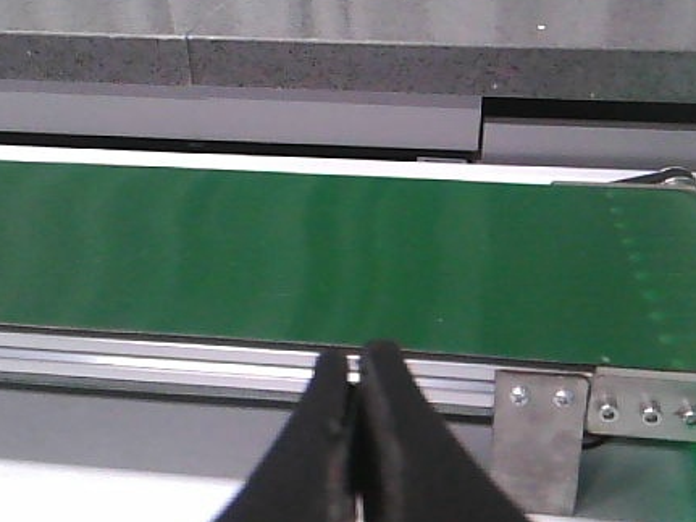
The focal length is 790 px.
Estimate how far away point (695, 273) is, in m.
0.351
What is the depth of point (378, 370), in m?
0.102
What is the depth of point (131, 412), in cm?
37.8
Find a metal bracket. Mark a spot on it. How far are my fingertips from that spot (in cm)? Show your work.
Where the fingertips would meet: at (370, 408), depth ≈ 11.7 cm
Metal bracket: at (540, 406), depth ≈ 29.8 cm
Ahead = object depth − fingertip depth = 29.8 − 11.7 = 18.1 cm
Right of the fingertips ≈ 6.8 cm
Down from the fingertips ≈ 4.9 cm
Distance = √(ahead² + right² + down²) = √(18.1² + 6.8² + 4.9²) = 19.9 cm
